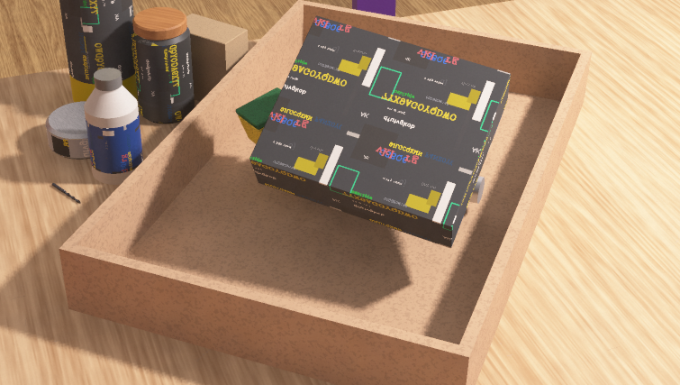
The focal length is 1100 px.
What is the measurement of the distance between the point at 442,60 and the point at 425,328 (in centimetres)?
27.2

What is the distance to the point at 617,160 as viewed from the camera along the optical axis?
4.331ft

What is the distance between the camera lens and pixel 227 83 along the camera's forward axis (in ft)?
4.28

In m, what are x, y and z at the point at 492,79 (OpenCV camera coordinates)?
(0.153, -0.113, 1.103)

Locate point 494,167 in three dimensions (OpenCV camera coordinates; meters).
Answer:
(0.183, -0.030, 1.296)

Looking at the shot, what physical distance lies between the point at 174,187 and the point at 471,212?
0.33m

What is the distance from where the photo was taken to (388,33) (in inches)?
57.67

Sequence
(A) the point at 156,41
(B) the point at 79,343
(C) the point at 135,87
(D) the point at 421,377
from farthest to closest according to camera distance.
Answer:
(C) the point at 135,87
(A) the point at 156,41
(B) the point at 79,343
(D) the point at 421,377

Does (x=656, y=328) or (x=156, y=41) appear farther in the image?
(x=156, y=41)

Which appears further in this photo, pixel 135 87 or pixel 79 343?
pixel 135 87

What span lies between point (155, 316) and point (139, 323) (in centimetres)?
2.3

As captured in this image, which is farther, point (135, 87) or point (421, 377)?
point (135, 87)

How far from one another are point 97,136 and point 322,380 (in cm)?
41.0

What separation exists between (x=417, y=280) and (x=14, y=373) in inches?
15.84

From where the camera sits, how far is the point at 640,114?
4.629 feet

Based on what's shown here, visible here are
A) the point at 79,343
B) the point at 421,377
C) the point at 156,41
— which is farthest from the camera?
the point at 156,41

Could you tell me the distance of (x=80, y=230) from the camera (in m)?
1.06

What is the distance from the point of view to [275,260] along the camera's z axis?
1143 millimetres

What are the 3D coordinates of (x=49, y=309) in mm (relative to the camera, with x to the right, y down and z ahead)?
(-286, 115, 1076)

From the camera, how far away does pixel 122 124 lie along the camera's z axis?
1.22 metres

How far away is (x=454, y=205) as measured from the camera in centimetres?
105.2

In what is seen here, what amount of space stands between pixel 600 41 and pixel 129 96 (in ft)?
2.34

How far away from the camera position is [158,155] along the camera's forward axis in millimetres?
1171
